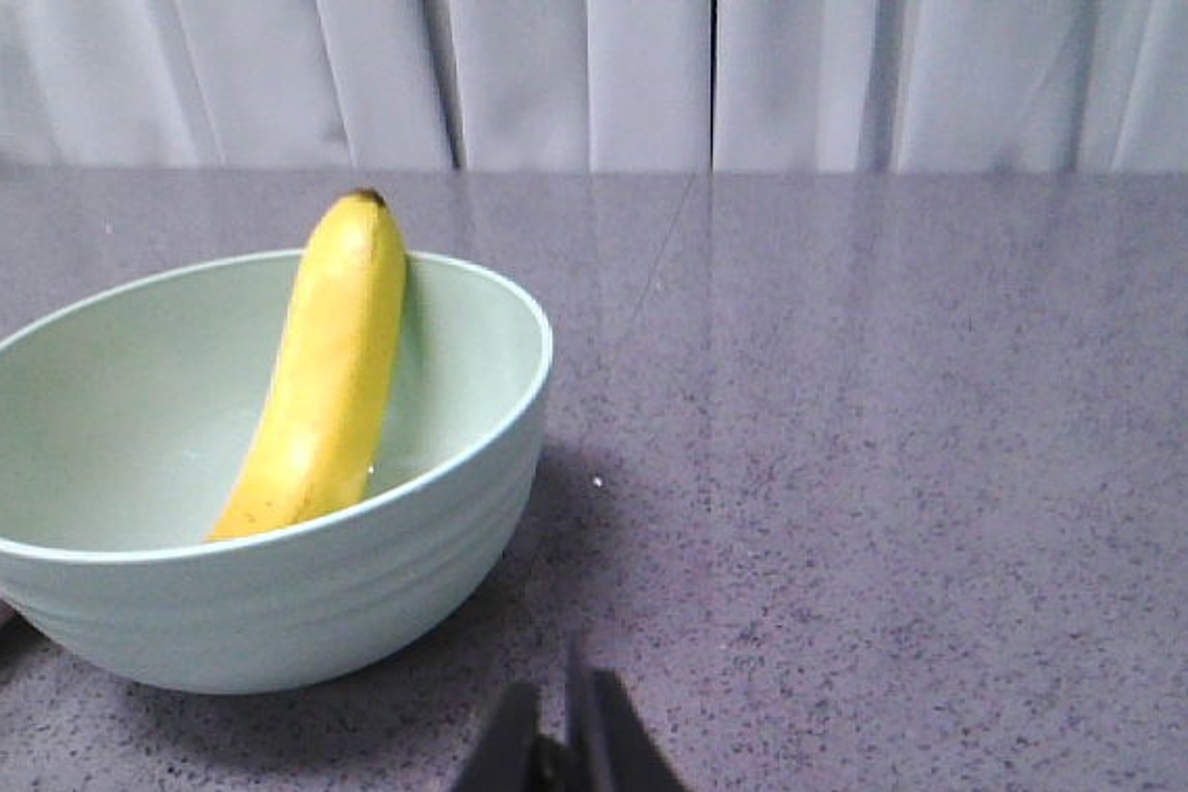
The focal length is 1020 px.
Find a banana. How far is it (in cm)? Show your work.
Position in the image: (319, 432)
Edge pixels: (278, 360), (387, 396)
Apparent span = √((387 − 278)² + (396 − 360)²) = 115 px
Physical span ≈ 4.1 cm
Distance = focal length × physical span / apparent span = 1020 × 4.1 / 115 = 36.4 cm
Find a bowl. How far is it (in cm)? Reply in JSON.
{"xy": [78, 459], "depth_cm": 37.6}
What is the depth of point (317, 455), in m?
0.359
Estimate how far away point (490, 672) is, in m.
0.344
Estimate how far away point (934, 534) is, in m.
0.387
